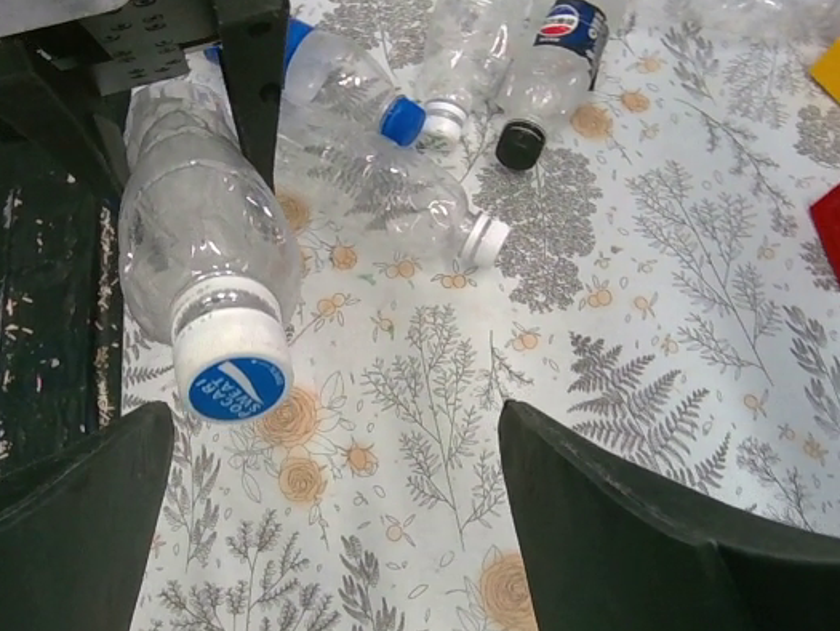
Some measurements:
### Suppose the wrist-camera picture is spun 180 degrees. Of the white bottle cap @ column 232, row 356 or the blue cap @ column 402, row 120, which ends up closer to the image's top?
The white bottle cap.

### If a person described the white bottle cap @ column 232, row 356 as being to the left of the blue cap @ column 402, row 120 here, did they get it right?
Yes.

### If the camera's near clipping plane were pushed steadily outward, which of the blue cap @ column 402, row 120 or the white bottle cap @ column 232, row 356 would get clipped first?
The white bottle cap.

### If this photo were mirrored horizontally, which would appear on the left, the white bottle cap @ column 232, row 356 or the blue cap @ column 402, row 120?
The blue cap.

